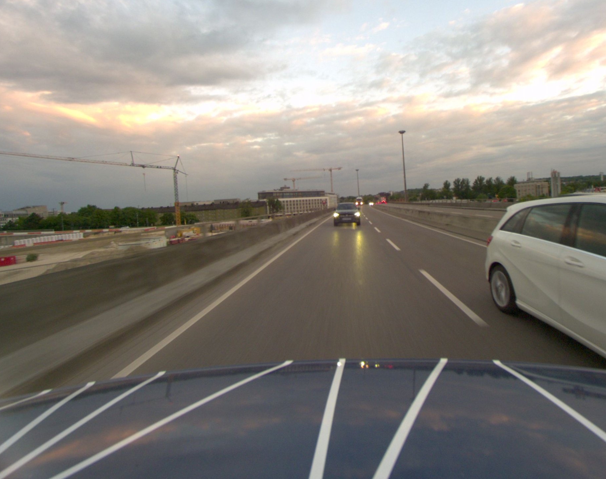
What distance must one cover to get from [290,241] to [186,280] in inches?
297

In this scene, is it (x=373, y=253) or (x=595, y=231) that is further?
(x=373, y=253)

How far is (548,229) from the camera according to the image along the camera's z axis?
3.11 m

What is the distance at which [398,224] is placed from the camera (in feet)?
66.6

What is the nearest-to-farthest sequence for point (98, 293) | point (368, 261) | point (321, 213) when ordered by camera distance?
point (98, 293) → point (368, 261) → point (321, 213)

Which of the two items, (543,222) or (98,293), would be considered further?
(98,293)

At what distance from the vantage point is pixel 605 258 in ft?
9.39

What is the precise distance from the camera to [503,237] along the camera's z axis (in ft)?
12.7

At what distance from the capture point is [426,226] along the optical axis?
60.2ft

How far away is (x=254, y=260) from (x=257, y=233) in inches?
117

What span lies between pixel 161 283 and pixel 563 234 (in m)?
6.14

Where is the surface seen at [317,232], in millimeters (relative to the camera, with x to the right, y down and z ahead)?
(853, -394, 17396)

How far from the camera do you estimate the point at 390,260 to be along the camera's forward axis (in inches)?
339

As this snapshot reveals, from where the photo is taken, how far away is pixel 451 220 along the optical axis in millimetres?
15719

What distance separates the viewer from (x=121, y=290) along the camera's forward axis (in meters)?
4.93

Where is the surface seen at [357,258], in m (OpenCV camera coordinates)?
(1.67, 0.58, 9.13)

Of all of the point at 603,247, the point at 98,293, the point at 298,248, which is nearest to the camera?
the point at 603,247

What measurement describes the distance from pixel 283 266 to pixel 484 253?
547 cm

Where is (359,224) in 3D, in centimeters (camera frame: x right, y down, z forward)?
(421, -110, 2171)

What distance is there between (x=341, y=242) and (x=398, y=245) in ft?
8.48

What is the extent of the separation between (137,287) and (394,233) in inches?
491

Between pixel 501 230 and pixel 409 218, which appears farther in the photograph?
pixel 409 218

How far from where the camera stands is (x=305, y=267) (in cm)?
827
